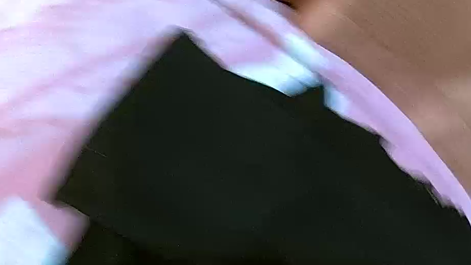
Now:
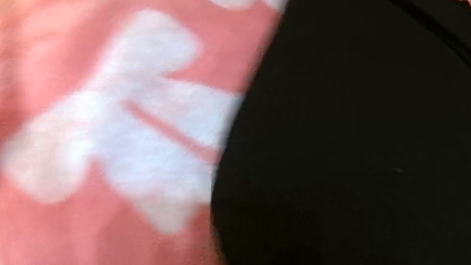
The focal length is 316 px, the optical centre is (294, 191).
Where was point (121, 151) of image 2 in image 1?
out of view
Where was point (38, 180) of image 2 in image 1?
out of view
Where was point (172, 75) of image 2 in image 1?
out of view
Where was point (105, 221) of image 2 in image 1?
out of view
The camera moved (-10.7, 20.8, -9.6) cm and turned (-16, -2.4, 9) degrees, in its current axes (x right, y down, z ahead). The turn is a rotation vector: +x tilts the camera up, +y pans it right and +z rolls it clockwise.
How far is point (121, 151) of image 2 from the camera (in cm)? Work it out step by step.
In image 1: out of view, so can't triangulate
Depth ≈ 11.6 cm
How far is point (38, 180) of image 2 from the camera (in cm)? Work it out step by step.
In image 1: out of view, so can't triangulate
Depth ≈ 9.6 cm
